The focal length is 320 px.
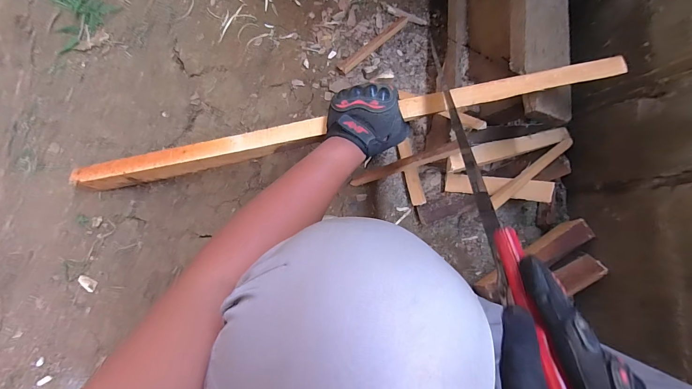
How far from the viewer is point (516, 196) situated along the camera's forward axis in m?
0.639

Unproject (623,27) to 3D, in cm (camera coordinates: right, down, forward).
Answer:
(52.0, -31.3, 60.3)

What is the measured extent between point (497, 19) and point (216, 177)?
1.896ft

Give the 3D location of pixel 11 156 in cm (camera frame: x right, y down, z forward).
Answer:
(-60.2, -6.9, 57.9)

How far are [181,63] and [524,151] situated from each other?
70.3 cm

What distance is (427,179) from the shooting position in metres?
0.681

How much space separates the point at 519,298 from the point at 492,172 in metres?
0.450

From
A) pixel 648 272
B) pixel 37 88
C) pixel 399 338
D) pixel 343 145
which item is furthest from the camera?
pixel 37 88

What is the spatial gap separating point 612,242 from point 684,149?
188mm

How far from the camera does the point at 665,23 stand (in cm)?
53.4

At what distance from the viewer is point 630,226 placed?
564mm

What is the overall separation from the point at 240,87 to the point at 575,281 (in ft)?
2.463

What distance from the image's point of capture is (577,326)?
0.768ft

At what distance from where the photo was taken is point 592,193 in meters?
0.643

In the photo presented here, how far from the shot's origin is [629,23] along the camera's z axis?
59.2 centimetres

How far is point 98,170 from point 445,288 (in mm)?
626

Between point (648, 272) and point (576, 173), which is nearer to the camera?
point (648, 272)

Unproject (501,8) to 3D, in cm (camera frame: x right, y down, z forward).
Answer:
(25.8, -30.8, 53.2)

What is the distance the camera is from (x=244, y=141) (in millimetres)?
509

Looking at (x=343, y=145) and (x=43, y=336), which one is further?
(x=43, y=336)

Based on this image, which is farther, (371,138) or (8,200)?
(8,200)

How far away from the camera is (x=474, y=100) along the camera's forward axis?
0.457 m

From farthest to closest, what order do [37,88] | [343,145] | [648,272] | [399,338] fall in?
[37,88], [648,272], [343,145], [399,338]
